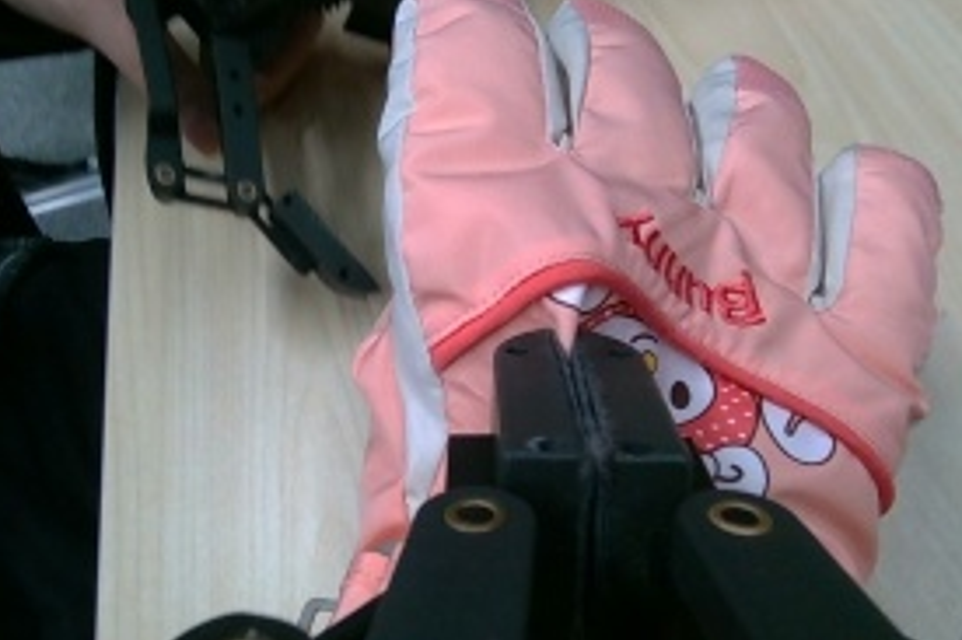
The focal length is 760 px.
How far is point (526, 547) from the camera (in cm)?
6.5
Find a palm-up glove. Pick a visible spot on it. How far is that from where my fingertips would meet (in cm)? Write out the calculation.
Where the fingertips would meet: at (545, 379), depth ≈ 11.2 cm
Palm-up glove: at (606, 208), depth ≈ 11.5 cm
Ahead = object depth - fingertip depth = 11.5 - 11.2 = 0.3 cm
Right of the fingertips ≈ 1.0 cm
Down from the fingertips ≈ -2.6 cm
Straight-line distance = sqrt(ahead^2 + right^2 + down^2) = sqrt(0.3^2 + 1.0^2 + (-2.6)^2) = 2.8 cm
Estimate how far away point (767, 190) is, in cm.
13.5
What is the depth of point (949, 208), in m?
0.228
